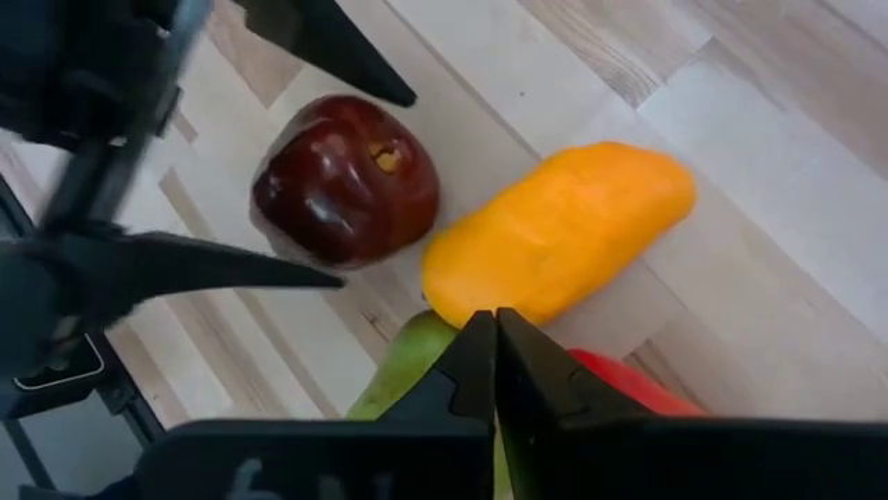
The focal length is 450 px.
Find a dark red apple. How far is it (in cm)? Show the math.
Location: (347, 185)
Endpoints: (290, 140), (421, 236)
Size in the image = √((421 − 290)² + (236 − 140)²) = 162 px
True size ≈ 6.6 cm
Distance from the camera = focal length × true size / size in the image = 450 × 6.6 / 162 = 18.3 cm
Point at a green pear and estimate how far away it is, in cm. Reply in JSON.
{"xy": [426, 334], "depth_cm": 19.3}
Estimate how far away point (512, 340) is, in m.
0.09
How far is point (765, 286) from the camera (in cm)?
18.5
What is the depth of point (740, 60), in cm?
18.9
